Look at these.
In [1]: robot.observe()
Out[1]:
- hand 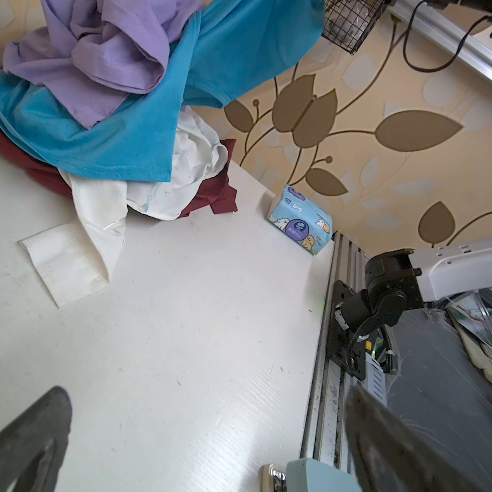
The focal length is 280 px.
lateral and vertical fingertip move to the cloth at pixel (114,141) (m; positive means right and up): [-0.113, 0.042]
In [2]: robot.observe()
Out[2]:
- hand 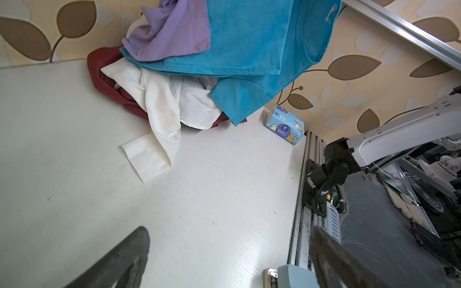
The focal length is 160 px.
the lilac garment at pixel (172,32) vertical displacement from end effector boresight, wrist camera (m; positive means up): 0.130
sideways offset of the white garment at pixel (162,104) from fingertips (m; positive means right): -0.150
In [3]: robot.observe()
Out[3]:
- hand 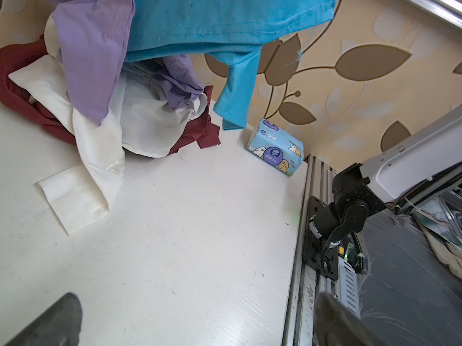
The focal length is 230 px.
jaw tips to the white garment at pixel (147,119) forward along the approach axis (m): 0.357
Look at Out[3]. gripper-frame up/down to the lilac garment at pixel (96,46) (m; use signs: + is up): 0.088
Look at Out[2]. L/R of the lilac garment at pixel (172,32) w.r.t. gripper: left
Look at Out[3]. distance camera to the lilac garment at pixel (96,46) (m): 0.343
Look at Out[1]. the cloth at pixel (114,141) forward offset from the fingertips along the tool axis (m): 0.303
